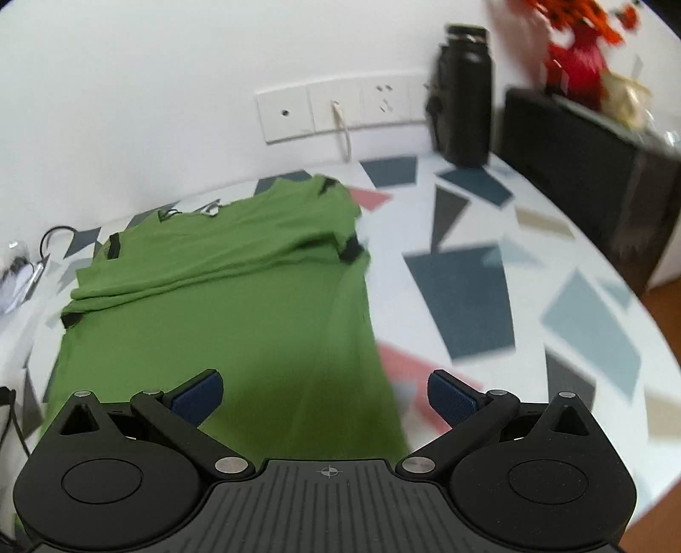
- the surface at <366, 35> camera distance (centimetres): 38.4
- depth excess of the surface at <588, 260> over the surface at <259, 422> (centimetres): 6.5
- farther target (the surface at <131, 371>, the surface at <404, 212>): surface at <404, 212>
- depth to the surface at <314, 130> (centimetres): 49.4
